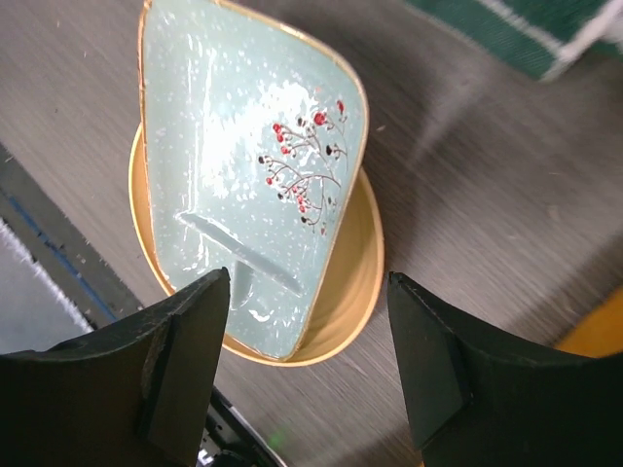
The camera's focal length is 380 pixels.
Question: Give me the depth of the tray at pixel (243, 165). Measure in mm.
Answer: I'd say 221 mm.

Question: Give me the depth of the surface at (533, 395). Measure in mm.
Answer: I'd say 50 mm.

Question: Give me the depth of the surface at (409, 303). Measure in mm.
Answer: I'd say 112 mm.

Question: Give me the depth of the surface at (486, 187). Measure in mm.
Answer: I'd say 193 mm.

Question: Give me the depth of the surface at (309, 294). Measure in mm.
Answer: I'd say 223 mm.

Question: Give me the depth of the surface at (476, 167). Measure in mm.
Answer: I'd say 192 mm.

